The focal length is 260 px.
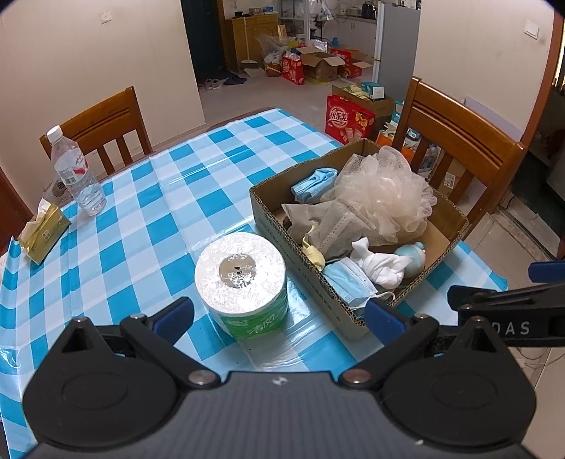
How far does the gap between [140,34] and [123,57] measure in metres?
0.200

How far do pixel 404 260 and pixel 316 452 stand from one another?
0.308 meters

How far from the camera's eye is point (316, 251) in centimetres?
34.0

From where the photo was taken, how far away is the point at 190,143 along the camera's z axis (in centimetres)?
61.9

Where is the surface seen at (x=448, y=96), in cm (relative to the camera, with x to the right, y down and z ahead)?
(46.7, -38.9, 53.3)

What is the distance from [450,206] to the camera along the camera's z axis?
1.149 feet

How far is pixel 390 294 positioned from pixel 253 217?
256 millimetres

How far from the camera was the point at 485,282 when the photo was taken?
1.104 ft

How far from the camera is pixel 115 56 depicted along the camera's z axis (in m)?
1.239

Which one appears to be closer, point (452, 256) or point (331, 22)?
point (452, 256)

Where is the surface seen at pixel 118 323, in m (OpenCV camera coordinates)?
(-0.245, 0.130, 0.333)

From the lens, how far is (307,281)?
13.15 inches

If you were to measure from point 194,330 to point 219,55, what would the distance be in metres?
4.066

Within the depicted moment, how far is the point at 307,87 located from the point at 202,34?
1.797 meters

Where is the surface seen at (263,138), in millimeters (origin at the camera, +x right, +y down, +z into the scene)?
(-37, -239, 604)

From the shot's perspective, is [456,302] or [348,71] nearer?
[456,302]

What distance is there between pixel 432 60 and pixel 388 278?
1.697 meters

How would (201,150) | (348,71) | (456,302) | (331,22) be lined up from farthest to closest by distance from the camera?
(331,22)
(348,71)
(201,150)
(456,302)

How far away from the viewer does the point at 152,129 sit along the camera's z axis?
181.8 centimetres

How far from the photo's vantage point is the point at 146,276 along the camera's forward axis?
384 millimetres

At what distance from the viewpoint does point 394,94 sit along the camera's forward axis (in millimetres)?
1803

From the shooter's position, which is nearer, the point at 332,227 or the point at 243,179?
the point at 332,227

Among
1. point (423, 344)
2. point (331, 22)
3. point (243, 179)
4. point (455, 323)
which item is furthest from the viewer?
point (331, 22)
